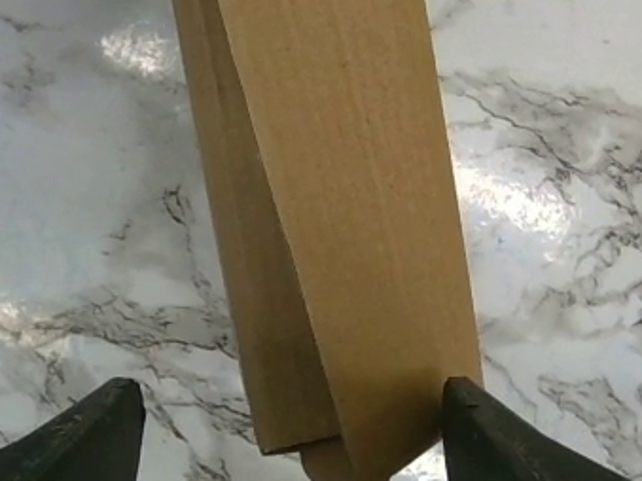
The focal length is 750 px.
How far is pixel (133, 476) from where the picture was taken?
Looks like 5.6in.
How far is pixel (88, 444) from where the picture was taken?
Looks like 4.4in.
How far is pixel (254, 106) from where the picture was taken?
Looks like 5.6in.
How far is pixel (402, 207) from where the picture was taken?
Looks like 6.0in.
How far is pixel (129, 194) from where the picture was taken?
Looks like 9.9in.
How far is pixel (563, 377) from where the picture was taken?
Looks like 10.9in.
